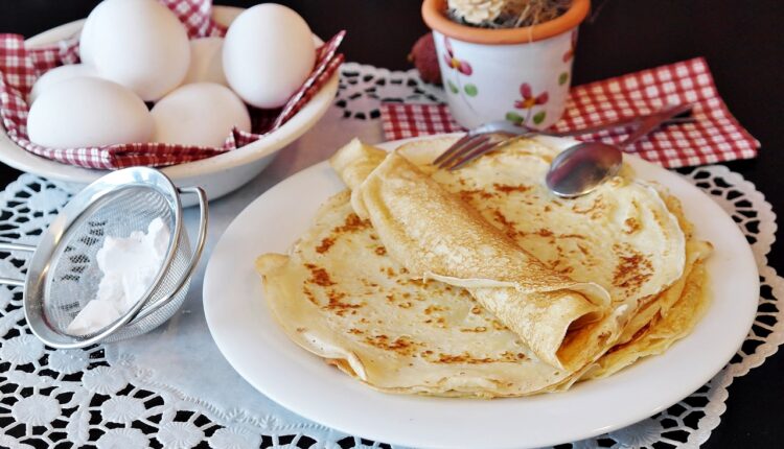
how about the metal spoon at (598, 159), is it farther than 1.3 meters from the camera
No
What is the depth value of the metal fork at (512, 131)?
Approx. 0.76 meters
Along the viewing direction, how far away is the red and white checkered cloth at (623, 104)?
Approx. 0.84 meters
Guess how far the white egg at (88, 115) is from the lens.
Approx. 0.69 meters
